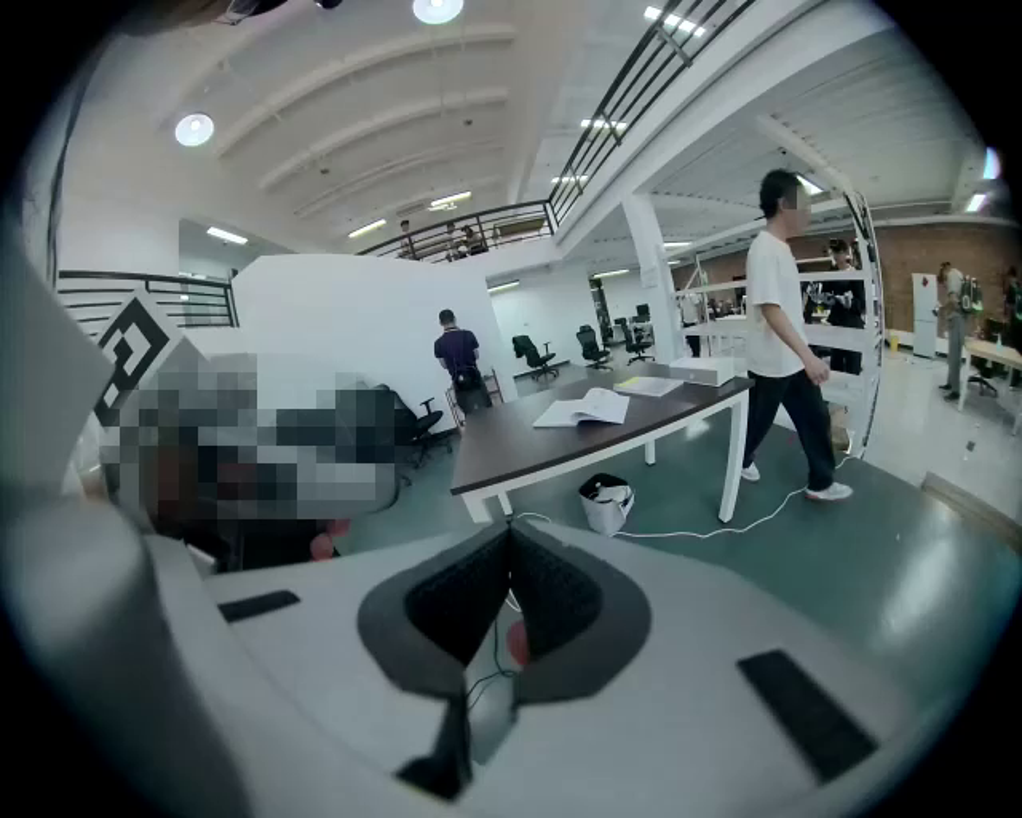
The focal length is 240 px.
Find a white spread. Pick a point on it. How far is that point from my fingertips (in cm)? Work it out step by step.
Where the fingertips would meet: at (495, 518), depth ≈ 10.7 cm
White spread: at (585, 408), depth ≈ 86.8 cm
Ahead = object depth − fingertip depth = 86.8 − 10.7 = 76.1 cm
Right of the fingertips ≈ 28.2 cm
Down from the fingertips ≈ -4.2 cm
Distance = √(ahead² + right² + down²) = √(76.1² + 28.2² + (-4.2)²) = 81.3 cm
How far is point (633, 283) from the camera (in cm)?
544.1
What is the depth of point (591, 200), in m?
2.646
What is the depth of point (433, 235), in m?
4.110
